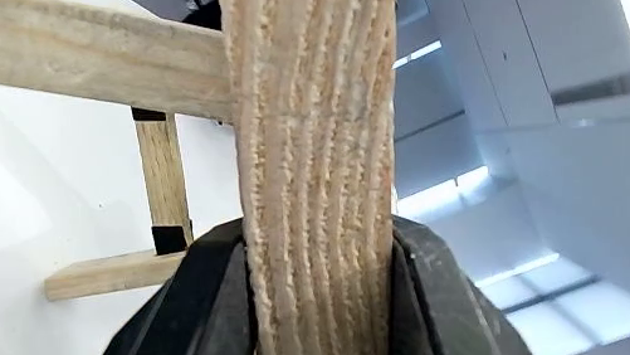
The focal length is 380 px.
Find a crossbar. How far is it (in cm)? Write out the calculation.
Location: (54, 42)
Endpoints: (71, 94), (86, 5)
Span in the image = √((86 − 71)² + (94 − 5)²) = 90 px
Real span ≈ 2.0 cm
Depth = focal length × real span ÷ span in the image = 380 × 2.0 ÷ 90 = 8.4 cm
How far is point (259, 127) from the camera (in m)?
0.070
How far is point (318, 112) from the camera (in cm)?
7.0
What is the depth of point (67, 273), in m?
0.292
